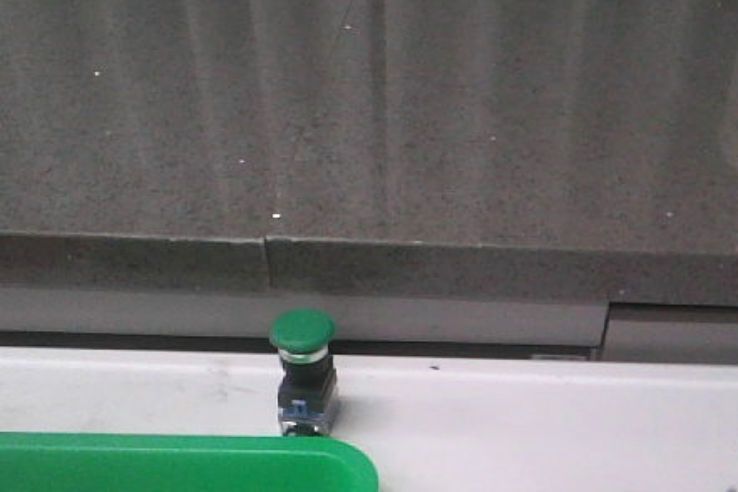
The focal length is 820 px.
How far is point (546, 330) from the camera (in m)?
0.58
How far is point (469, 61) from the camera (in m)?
0.78
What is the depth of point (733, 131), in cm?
66.7
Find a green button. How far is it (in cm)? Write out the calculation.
Pixel: (300, 330)
Endpoints: (270, 332), (333, 332)
Size in the image = 333 - 270 = 63 px
Actual size ≈ 3.6 cm
Depth = focal length · actual size / size in the image = 820 · 3.6 / 63 = 46.9 cm
